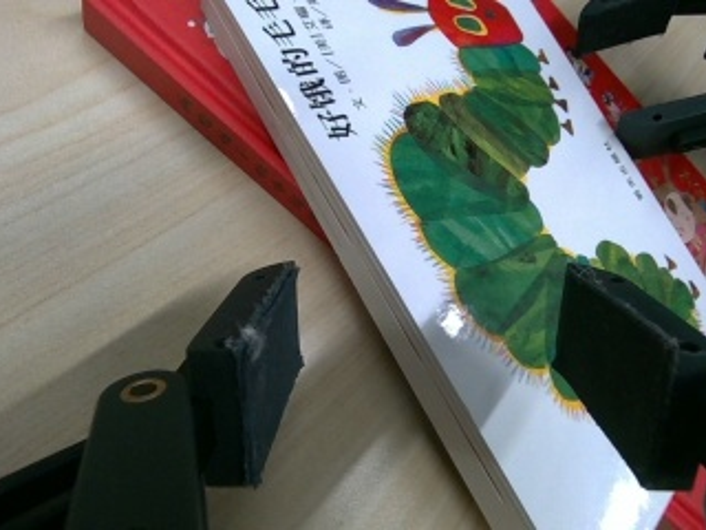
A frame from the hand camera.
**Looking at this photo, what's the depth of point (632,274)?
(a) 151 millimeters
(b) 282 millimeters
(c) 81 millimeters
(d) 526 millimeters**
a

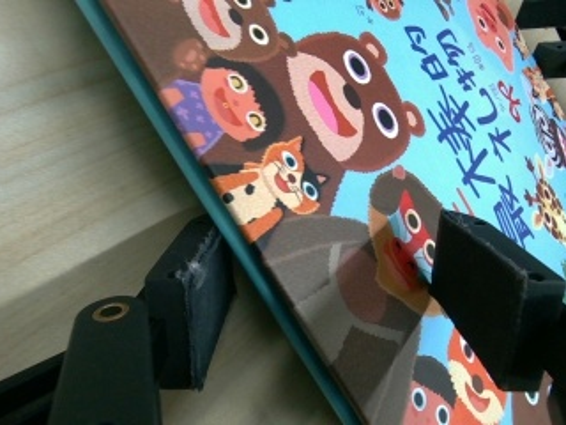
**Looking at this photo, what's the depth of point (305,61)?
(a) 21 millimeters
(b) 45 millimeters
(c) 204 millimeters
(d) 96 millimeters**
d

